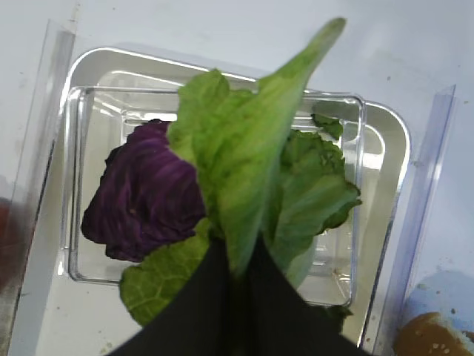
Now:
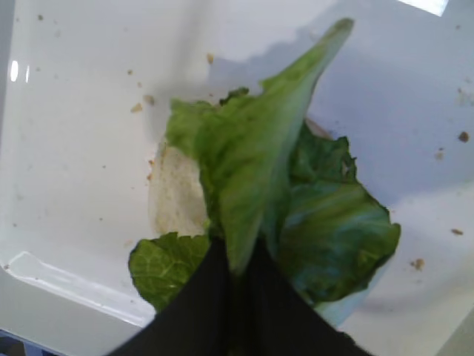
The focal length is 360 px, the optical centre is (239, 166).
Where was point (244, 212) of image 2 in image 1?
moved
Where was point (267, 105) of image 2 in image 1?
moved
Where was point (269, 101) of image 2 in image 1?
moved
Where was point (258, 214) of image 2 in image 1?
moved
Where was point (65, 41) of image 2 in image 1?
[68, 320]
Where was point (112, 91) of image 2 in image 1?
[89, 343]
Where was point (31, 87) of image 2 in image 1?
[48, 344]
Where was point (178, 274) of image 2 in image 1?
moved
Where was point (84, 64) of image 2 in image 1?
[76, 331]
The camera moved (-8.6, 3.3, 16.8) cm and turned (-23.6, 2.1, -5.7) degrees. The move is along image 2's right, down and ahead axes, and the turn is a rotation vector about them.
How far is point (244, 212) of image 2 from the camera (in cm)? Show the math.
Same point in image 1: it moved, so can't triangulate
Estimated depth ≈ 9.8 cm
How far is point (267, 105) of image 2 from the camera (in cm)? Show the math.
Same point in image 1: it moved, so can't triangulate
Estimated depth ≈ 10.5 cm
